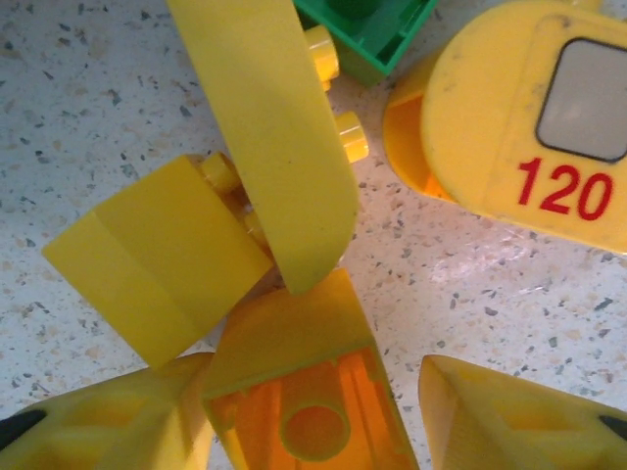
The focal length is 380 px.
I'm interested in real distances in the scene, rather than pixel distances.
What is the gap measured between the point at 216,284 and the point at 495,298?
79 mm

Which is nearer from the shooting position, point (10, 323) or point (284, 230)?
point (284, 230)

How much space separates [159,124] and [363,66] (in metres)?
0.052

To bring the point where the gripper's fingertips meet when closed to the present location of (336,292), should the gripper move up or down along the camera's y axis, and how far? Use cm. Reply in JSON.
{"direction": "up", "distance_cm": 2.0}

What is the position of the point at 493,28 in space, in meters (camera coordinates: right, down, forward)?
(0.030, -0.035, 0.063)

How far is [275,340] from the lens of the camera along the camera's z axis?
0.079 m

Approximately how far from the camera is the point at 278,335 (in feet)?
0.265

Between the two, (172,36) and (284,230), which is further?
(172,36)

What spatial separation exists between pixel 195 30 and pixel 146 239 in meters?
0.038

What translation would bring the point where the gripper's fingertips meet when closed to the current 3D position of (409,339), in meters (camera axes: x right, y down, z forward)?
(0.027, -0.004, 0.017)

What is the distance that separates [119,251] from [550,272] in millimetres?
110

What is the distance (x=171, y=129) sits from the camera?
0.310ft

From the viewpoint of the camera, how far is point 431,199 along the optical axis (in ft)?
0.332

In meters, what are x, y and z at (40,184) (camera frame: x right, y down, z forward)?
(-0.069, -0.013, 0.096)

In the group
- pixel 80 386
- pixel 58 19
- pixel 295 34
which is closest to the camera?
pixel 295 34

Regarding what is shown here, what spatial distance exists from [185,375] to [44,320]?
0.181 ft

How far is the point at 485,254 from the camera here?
0.346 ft

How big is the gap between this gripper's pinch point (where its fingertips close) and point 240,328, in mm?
22

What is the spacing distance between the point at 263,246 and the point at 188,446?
42mm

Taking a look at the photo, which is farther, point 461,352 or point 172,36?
point 461,352

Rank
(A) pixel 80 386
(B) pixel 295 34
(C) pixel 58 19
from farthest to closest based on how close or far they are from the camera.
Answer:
(A) pixel 80 386 → (C) pixel 58 19 → (B) pixel 295 34

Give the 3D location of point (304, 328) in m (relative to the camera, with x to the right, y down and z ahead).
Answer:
(-0.002, 0.020, 0.080)

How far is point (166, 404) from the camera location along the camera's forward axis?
66 millimetres

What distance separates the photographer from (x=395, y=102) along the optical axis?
88mm

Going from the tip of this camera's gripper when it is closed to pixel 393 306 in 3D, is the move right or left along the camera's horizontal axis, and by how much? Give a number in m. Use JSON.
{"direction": "right", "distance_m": 0.021}

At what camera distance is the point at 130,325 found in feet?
0.241

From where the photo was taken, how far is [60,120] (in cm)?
9.3
